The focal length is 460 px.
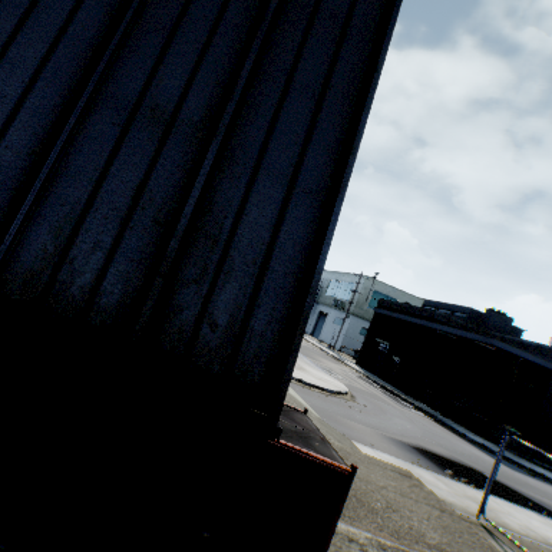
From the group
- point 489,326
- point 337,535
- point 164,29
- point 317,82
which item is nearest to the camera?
point 164,29

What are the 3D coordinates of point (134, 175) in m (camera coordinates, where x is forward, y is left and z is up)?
(4.32, 1.41, 1.00)

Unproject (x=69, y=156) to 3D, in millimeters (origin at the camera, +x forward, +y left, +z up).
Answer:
(4135, 2015, 1165)

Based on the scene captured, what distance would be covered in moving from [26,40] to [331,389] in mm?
21940

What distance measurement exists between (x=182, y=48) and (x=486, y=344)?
33.8 m

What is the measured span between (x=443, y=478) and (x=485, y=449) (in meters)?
14.7

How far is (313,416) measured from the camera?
13.9 metres

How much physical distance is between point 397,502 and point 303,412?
11.4 feet

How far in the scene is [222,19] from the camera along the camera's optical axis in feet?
16.2

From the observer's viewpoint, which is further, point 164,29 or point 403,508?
point 403,508

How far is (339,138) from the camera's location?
5163 millimetres

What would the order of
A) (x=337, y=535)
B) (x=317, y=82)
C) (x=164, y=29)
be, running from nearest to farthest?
(x=164, y=29) → (x=317, y=82) → (x=337, y=535)

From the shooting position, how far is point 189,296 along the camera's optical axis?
171 inches

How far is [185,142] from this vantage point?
14.9ft

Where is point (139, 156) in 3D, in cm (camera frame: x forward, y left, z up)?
(437, 138, 121)

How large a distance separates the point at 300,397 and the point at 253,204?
15.1 meters

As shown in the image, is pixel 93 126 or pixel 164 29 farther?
pixel 164 29

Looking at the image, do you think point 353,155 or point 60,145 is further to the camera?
point 353,155

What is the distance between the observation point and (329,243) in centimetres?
477

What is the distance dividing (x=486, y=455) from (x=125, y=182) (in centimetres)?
2707

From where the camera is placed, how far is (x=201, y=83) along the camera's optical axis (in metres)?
4.72

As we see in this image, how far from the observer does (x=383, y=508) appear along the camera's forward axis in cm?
855

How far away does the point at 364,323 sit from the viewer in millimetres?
60166
